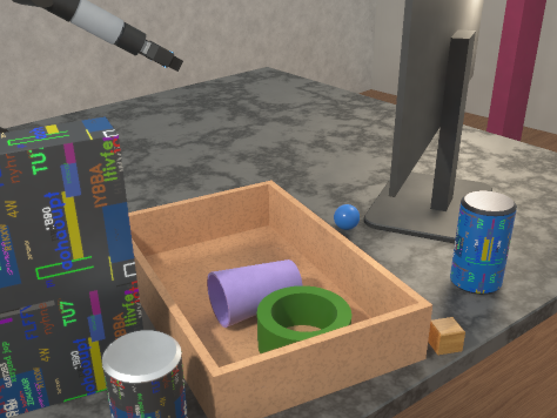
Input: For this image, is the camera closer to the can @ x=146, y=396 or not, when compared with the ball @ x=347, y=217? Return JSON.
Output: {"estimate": true}
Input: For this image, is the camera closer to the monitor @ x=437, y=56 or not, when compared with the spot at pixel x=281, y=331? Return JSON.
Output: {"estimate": false}
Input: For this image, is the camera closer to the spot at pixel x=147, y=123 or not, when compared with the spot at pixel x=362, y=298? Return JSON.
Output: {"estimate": false}
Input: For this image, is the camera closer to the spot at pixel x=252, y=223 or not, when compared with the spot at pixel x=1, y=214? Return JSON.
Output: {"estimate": false}
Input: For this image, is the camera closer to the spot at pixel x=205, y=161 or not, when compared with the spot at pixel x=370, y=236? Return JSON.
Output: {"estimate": false}
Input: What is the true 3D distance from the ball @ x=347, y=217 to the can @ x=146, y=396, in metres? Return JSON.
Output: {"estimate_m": 0.516}
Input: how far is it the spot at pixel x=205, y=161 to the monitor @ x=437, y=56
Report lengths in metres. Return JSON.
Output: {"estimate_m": 0.542}
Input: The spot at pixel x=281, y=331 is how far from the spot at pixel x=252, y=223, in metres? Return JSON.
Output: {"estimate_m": 0.331}
